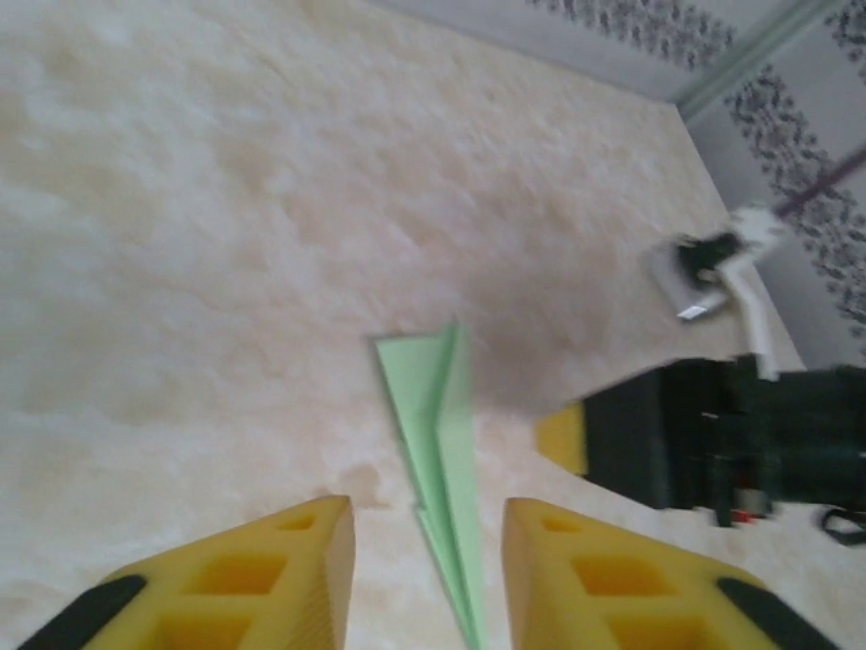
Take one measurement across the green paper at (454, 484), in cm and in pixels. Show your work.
Actual size ≈ 16.8 cm
Edge pixels: (420, 337), (484, 611)
Size in the image = √((484 − 420)² + (611 − 337)²) = 281 px
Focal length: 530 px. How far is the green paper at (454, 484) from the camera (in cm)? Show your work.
Distance = focal length × actual size / size in the image = 530 × 16.8 / 281 = 31.7 cm
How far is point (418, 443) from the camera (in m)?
0.323
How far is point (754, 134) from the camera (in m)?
0.720
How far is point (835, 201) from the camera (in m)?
0.644
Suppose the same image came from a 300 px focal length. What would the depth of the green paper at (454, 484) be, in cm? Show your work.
Distance = focal length × actual size / size in the image = 300 × 16.8 / 281 = 17.9 cm
